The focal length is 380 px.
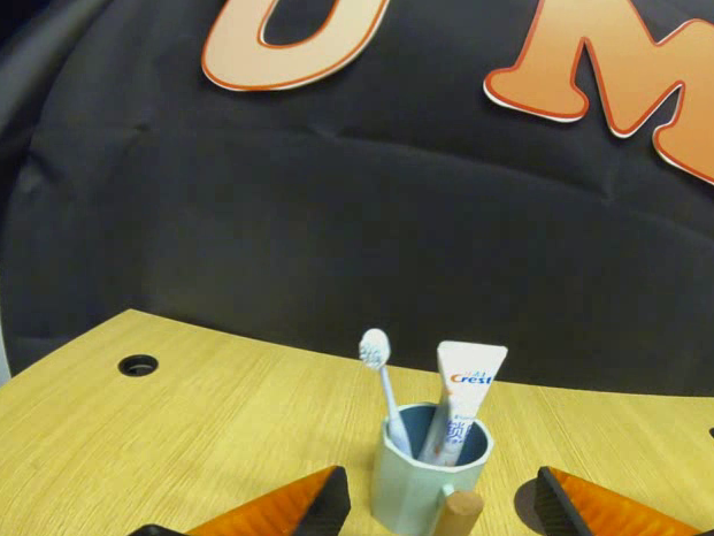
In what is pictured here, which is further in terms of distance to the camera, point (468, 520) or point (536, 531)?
point (536, 531)

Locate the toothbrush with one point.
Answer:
[386, 387]

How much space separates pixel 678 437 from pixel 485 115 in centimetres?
54.9

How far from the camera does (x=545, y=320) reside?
432 mm

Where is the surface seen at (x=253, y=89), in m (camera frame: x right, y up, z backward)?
(-0.146, 0.264, -0.416)

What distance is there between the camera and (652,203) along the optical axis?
13.26 inches

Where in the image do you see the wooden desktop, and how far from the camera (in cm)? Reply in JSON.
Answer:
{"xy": [183, 442], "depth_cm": 30.7}

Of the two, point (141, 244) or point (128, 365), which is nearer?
point (128, 365)

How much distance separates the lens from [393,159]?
40.9 cm

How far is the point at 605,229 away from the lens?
368mm

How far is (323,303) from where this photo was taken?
0.504 metres

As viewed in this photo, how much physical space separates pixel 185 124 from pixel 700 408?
37.72 inches

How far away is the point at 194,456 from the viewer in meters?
0.292

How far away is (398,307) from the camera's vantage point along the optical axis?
0.479 m

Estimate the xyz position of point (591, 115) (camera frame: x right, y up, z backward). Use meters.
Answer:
(0.250, 0.211, -0.325)

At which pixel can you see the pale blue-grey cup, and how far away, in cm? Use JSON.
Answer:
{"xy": [424, 482], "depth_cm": 19.9}

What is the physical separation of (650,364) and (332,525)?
545mm

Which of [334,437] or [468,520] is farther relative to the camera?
[334,437]

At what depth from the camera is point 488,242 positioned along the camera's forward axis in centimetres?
41.6

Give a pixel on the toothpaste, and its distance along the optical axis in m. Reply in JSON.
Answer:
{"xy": [461, 396], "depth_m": 0.201}

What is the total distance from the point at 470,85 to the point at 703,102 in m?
0.309
